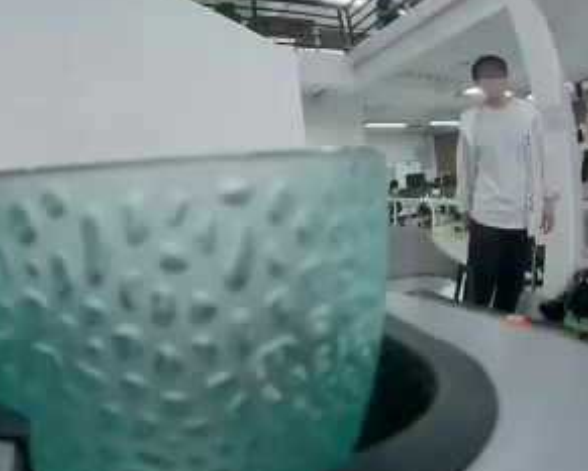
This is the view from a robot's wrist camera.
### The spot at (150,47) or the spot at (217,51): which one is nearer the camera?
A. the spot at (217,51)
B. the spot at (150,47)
B

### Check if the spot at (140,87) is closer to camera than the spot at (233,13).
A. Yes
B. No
A

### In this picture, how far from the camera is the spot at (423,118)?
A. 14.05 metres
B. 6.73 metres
B

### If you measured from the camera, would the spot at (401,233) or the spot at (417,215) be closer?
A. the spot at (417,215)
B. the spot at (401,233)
B

